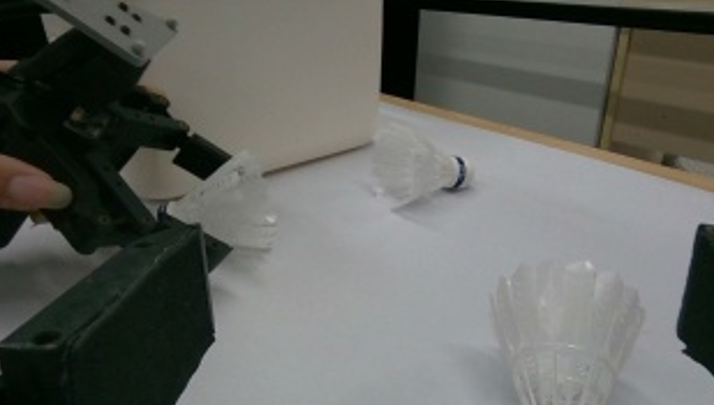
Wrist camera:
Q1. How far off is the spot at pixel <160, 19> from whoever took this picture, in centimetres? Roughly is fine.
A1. 27 centimetres

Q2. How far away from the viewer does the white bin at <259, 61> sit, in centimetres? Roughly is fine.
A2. 39 centimetres

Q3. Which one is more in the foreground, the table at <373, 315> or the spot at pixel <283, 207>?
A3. The table at <373, 315>

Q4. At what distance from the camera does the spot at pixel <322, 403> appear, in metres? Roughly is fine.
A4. 0.20 metres

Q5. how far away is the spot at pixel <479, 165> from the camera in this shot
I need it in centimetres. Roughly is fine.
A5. 45 centimetres

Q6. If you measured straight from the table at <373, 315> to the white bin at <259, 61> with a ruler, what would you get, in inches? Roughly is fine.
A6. 9 inches

